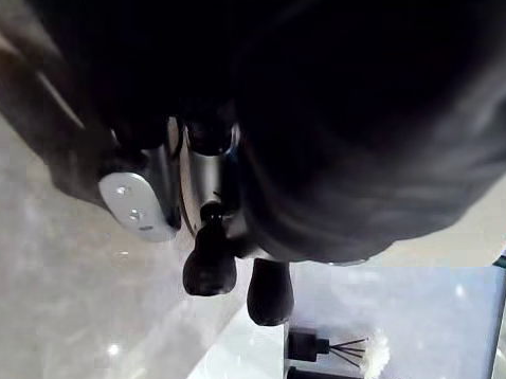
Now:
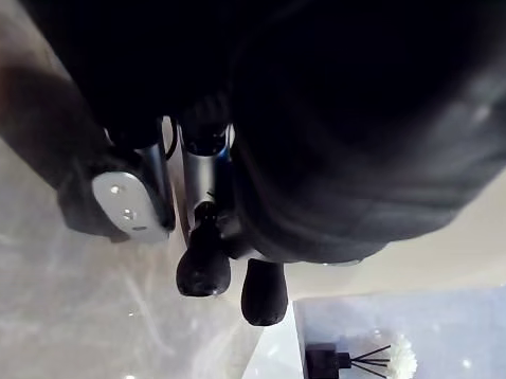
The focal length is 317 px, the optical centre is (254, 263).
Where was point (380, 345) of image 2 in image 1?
[358, 337]
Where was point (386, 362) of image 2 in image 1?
[362, 353]
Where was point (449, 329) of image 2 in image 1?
[425, 331]
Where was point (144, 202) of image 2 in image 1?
moved
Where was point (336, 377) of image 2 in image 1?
[313, 360]
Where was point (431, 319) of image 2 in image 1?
[410, 318]
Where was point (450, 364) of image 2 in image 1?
[421, 363]
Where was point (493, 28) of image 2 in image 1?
on the gripper
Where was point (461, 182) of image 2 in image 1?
on the gripper
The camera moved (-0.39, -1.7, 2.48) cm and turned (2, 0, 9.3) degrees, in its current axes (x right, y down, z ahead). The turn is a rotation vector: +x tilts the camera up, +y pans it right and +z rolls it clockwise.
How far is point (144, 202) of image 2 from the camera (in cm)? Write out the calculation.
Match in image 1: it moved, so can't triangulate
Depth: about 9.4 cm
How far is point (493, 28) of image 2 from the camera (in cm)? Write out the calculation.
Match in image 1: it moves with the camera, so can't triangulate
Depth: about 3.5 cm
